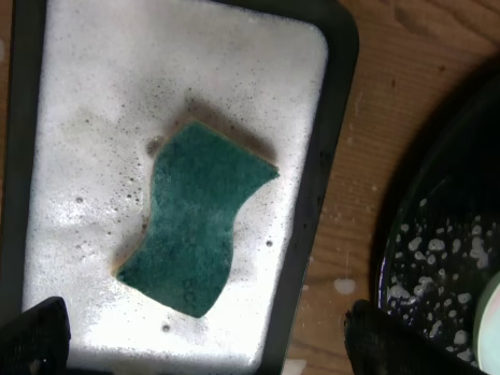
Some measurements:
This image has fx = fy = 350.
how far forward along the gripper's pointing direction is the green sponge seen at (196,215) relative to the finger tips
In centimetres, please.
=> ~12.5 cm
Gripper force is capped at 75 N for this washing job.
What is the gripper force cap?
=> 75 N
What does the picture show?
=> A green scrub sponge lies in a dark-rimmed tray of white suds, beside a dark, round dish with foam specks on a wooden surface.
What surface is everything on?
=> It is a brown wooden surface with visible grain.
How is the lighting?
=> The light is uneven, with a bright glare on the lower part of the suds and darker areas on the right.
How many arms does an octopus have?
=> Eight arms
Which way, and how far, should the hand shift sideways to be centered on the green sponge seen at (196,215) in centimetres?
=> 0.7 cm left
